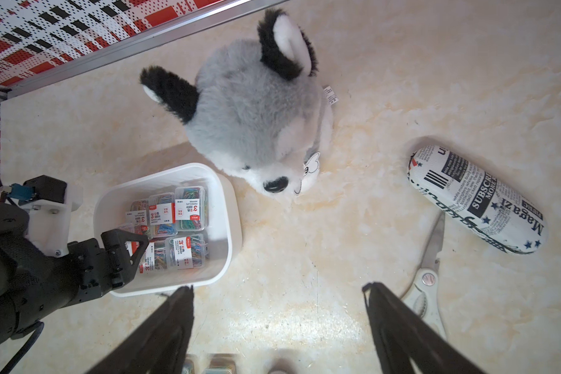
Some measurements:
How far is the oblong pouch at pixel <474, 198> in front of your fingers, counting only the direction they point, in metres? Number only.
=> 0.157
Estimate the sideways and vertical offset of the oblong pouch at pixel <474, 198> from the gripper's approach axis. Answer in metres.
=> 0.232 right; 0.042 down
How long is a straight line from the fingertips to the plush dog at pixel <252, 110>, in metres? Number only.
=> 0.104
